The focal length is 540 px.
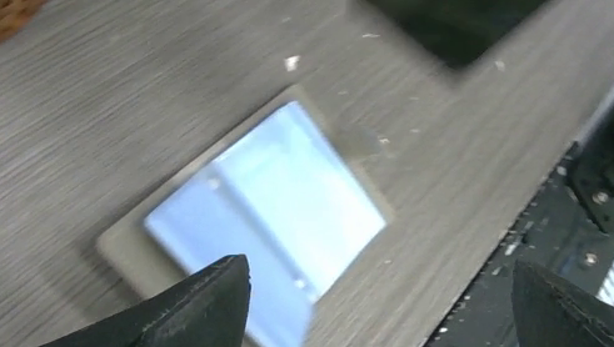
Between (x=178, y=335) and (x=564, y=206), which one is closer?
(x=178, y=335)

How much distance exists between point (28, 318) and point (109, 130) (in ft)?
0.307

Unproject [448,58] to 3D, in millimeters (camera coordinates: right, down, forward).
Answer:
(49, -40, 182)

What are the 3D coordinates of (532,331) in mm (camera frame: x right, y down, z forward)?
(53, 37, 119)

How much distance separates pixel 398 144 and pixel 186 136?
0.139 m

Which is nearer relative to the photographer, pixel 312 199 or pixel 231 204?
pixel 231 204

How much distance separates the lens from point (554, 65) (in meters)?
0.457

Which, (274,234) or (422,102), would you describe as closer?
(274,234)

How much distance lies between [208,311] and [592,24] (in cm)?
51.1

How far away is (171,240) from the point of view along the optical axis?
0.897ft

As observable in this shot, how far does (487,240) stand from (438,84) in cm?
12.1

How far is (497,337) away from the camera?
0.372 m

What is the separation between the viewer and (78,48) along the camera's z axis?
28.3 centimetres

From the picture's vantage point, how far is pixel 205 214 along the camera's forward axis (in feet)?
0.934

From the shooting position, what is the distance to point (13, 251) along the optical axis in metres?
0.256

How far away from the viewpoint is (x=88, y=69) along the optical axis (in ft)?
0.932

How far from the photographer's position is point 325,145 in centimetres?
32.4

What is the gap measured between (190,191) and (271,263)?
2.24 inches

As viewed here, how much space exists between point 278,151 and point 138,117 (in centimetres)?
7.3

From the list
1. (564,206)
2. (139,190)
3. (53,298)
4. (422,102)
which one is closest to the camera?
(53,298)

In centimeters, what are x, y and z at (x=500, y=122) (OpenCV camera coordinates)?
(15.4, -4.0, 41.3)

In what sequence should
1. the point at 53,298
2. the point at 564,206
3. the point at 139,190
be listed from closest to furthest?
the point at 53,298, the point at 139,190, the point at 564,206

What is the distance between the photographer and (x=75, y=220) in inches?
10.57
